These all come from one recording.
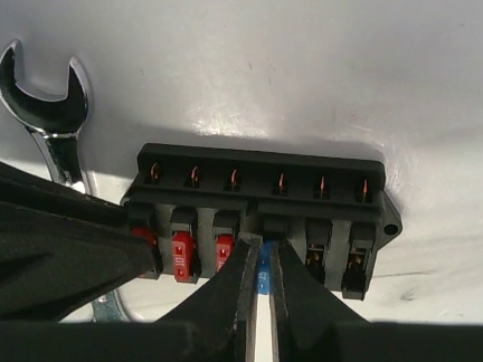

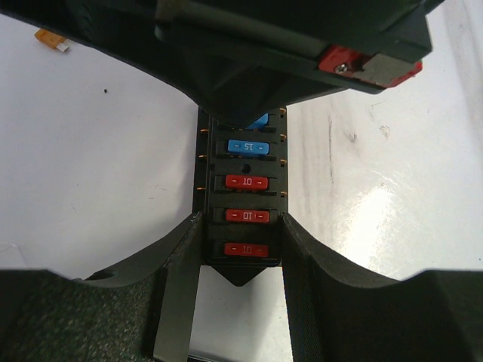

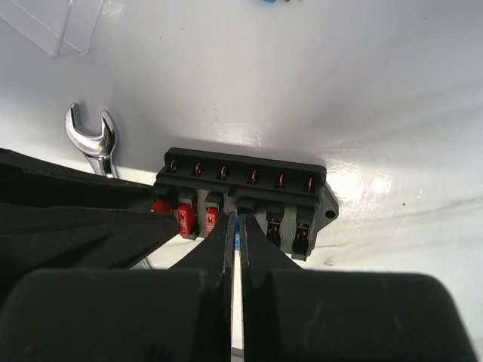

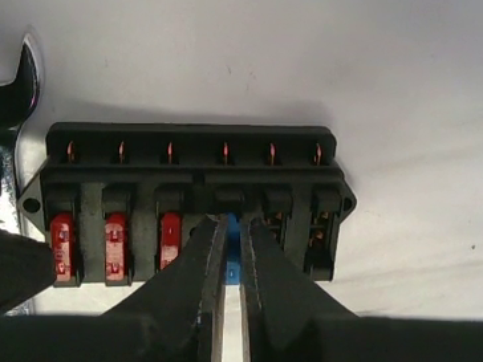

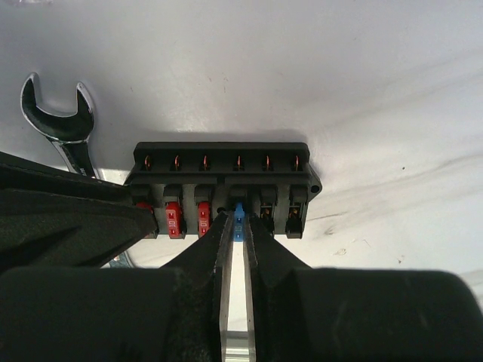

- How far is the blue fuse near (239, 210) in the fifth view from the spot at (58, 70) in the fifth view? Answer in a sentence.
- The spot at (58, 70) in the fifth view lies at a distance from the blue fuse near (239, 210) in the fifth view of about 4.3 inches.
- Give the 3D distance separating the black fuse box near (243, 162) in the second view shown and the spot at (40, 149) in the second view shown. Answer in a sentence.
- Measured point to point, the black fuse box near (243, 162) in the second view shown and the spot at (40, 149) in the second view shown are 4.6 inches apart.
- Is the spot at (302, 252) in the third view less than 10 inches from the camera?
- yep
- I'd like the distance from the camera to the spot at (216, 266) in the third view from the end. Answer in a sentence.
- The camera is separated from the spot at (216, 266) in the third view from the end by 3.1 inches.
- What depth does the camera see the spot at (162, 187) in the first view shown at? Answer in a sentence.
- The distance between the lens and the spot at (162, 187) in the first view shown is 6.3 inches.
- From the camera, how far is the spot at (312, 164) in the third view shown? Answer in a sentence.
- Relative to the camera, the spot at (312, 164) in the third view shown sits at a depth of 6.5 inches.
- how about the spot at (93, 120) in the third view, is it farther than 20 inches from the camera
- nope
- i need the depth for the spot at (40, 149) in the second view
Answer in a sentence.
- The camera is separated from the spot at (40, 149) in the second view by 6.5 inches.
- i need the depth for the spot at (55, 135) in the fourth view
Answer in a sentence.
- From the look of it, the spot at (55, 135) in the fourth view is 6.4 inches from the camera.
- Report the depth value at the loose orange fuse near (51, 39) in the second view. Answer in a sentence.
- The loose orange fuse near (51, 39) in the second view sits 6.9 inches from the camera.
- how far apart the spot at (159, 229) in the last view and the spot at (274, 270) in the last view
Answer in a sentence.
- The distance separating the spot at (159, 229) in the last view and the spot at (274, 270) in the last view is roughly 4.2 inches.
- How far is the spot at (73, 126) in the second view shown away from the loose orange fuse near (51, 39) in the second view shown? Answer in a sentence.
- The straight-line distance between the spot at (73, 126) in the second view shown and the loose orange fuse near (51, 39) in the second view shown is 2.3 inches.
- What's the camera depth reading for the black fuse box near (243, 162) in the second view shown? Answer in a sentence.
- Measured from the camera, the black fuse box near (243, 162) in the second view shown is 5.7 inches away.
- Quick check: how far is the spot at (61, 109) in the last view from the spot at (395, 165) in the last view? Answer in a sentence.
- The Euclidean distance from the spot at (61, 109) in the last view to the spot at (395, 165) in the last view measures 7.3 inches.
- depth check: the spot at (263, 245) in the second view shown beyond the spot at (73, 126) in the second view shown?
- nope
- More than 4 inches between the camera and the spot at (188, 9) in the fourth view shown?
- yep
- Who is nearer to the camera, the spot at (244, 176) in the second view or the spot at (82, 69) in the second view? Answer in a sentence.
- Of the spot at (244, 176) in the second view and the spot at (82, 69) in the second view, nearest the camera position is the spot at (244, 176) in the second view.
